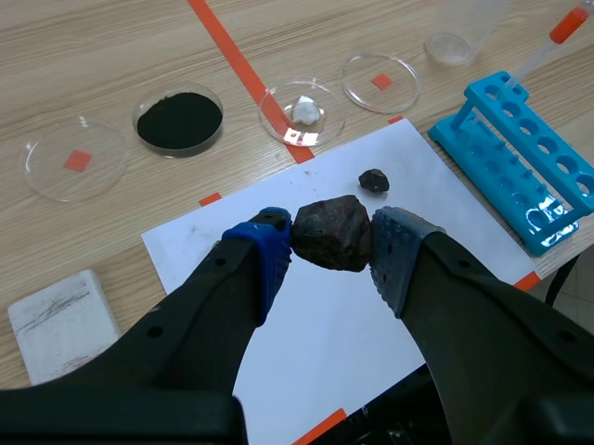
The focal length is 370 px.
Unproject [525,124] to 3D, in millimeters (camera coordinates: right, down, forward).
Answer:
(198, -92, 318)

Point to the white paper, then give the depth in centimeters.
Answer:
(306, 344), 28.6 centimeters

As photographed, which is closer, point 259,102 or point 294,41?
point 259,102

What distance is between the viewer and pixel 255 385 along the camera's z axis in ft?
0.882

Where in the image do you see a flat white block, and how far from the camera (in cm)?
[60, 324], 26.1 cm

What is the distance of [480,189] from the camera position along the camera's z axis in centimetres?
35.9

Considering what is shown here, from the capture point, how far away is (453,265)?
97mm

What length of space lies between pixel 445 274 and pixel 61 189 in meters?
0.343

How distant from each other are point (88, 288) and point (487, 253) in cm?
33.8

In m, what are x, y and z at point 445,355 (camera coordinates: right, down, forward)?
(0.040, 0.035, 0.101)

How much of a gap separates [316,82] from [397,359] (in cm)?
30.2

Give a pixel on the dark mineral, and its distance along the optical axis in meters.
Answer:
[327,231], 0.133 meters

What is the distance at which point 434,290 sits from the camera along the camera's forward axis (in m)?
0.104

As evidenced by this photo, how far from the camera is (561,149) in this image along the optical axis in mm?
301

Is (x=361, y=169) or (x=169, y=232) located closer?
(x=169, y=232)

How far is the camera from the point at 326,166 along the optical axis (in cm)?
36.1

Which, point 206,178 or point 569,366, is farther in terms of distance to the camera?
point 206,178

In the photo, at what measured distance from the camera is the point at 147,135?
0.354 m

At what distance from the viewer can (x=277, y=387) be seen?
0.886ft

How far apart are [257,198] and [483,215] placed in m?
0.216
